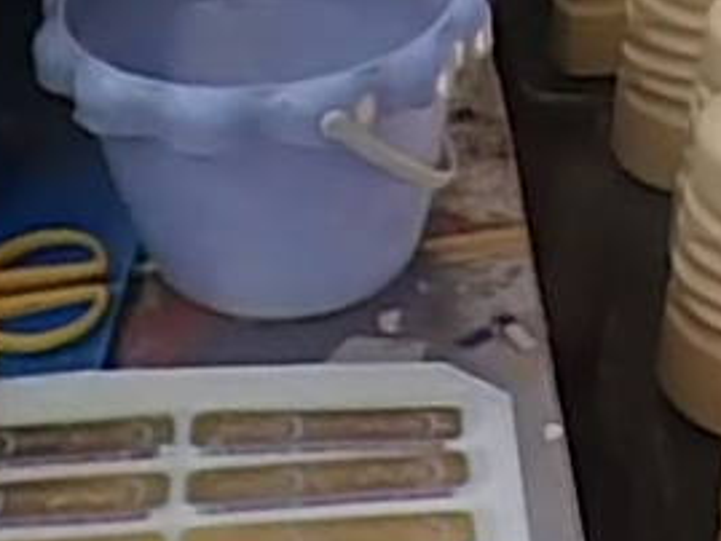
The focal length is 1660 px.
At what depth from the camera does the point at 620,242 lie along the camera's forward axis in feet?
4.314

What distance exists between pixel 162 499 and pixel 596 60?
90.1 centimetres

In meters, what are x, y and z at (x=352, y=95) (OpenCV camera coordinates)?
(-0.002, -0.057, 0.539)

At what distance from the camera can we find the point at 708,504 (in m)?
0.969

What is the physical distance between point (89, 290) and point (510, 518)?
190 mm

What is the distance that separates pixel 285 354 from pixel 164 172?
0.085 m

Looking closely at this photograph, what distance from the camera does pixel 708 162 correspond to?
88.6 centimetres

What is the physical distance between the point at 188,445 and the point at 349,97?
0.133m

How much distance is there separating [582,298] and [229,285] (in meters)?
0.777

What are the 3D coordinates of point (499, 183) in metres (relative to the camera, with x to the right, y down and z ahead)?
(0.058, -0.036, 0.693)

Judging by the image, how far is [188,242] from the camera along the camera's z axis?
59.9cm

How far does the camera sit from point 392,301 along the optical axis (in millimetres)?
627

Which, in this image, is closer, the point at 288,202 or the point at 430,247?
the point at 288,202

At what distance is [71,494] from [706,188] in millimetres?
452

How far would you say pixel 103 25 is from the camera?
2.225 ft

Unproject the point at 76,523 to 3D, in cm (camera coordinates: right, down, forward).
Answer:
(-9.4, 8.4, 54.8)

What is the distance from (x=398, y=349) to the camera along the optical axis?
608mm

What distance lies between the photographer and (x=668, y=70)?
1.141m

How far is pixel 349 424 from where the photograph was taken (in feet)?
1.893
